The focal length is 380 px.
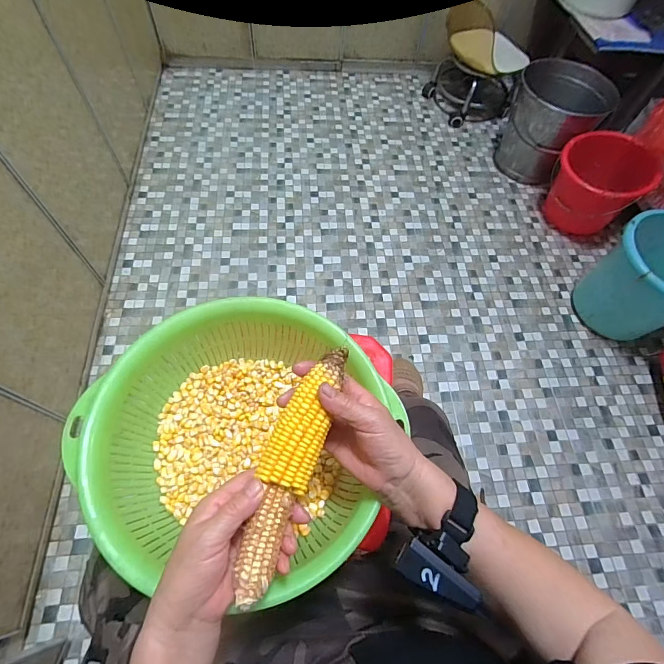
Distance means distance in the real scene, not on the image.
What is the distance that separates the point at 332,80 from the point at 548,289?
129.2cm

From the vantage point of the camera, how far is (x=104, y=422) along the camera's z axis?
398 mm

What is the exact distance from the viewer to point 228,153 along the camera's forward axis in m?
1.432

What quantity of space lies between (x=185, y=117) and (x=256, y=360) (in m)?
1.414

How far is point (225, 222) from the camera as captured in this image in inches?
50.53

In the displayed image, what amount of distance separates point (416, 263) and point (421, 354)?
1.103ft

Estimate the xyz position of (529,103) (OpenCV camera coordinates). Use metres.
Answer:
(0.674, -0.782, 1.301)

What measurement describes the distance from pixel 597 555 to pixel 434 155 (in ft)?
4.566

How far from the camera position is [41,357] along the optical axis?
82.1cm

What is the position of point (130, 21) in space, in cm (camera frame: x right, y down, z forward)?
(-69.6, -107.2, 131.7)

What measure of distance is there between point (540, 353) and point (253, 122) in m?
1.360

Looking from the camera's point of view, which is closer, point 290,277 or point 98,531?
point 98,531

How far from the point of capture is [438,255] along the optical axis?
128.7 centimetres

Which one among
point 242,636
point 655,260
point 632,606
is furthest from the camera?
point 655,260

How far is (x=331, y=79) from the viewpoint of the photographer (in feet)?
5.570

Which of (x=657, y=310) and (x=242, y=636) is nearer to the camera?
(x=242, y=636)

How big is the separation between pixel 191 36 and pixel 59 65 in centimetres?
89.7

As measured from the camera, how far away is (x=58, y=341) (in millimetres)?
879

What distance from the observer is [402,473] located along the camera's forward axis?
34.5 cm

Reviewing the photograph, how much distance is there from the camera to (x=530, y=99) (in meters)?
1.293

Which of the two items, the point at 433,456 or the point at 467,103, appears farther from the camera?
the point at 467,103

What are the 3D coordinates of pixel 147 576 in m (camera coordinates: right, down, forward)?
(-0.163, 0.215, 0.335)

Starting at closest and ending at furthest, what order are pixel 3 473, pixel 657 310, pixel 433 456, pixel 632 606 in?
pixel 433 456, pixel 3 473, pixel 632 606, pixel 657 310
